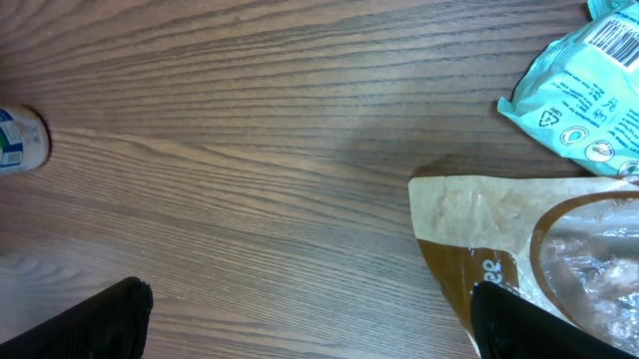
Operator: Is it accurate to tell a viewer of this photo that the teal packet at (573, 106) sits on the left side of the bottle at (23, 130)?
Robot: no
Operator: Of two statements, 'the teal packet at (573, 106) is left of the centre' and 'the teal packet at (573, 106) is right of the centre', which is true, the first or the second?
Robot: the second
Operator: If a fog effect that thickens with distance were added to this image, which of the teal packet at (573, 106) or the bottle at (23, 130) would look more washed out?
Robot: the bottle
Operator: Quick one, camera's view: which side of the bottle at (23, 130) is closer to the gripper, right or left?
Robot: right
